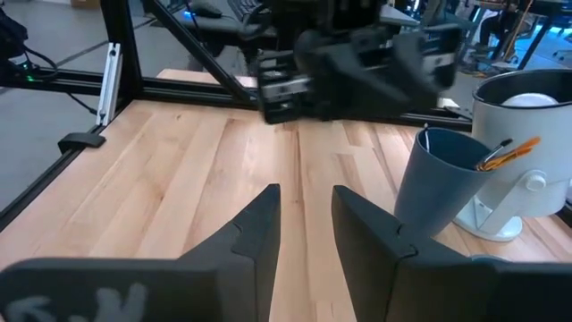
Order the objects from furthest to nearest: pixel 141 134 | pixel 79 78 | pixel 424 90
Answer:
1. pixel 79 78
2. pixel 141 134
3. pixel 424 90

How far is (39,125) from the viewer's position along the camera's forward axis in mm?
1869

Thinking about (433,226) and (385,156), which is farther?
(385,156)

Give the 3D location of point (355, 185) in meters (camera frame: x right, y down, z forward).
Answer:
(0.108, 0.035, 0.438)

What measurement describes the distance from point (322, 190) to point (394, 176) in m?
0.132

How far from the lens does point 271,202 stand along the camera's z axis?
0.286 ft

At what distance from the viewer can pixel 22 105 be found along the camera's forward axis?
6.689 ft

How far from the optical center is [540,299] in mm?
36

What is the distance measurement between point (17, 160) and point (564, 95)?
218.0 cm

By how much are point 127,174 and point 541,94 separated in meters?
0.512

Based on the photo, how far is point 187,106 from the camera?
58.4 cm

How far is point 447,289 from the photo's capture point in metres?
0.044

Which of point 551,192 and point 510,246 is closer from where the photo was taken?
point 551,192

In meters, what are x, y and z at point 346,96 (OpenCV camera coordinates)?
(0.047, -0.050, 0.217)

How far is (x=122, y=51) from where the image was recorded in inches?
20.69

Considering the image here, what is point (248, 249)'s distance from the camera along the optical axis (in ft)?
0.200

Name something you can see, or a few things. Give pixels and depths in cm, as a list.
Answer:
- wood-handled brush (521, 148): 28.6 cm

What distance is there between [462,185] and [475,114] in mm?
108
